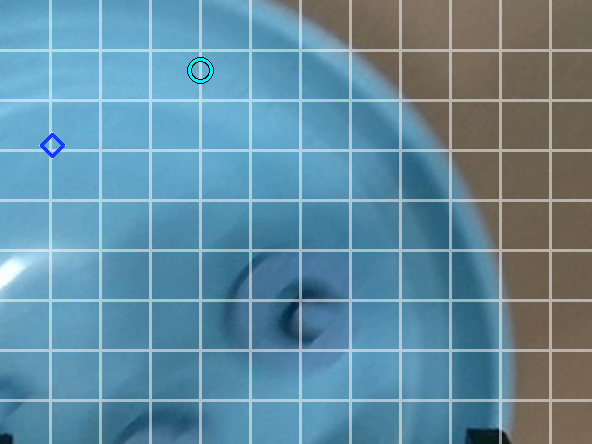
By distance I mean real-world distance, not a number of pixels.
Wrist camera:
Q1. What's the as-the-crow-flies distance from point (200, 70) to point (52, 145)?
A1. 1.7 inches

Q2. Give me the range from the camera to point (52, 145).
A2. 7.4 inches

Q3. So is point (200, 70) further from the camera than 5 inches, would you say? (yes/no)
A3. Yes

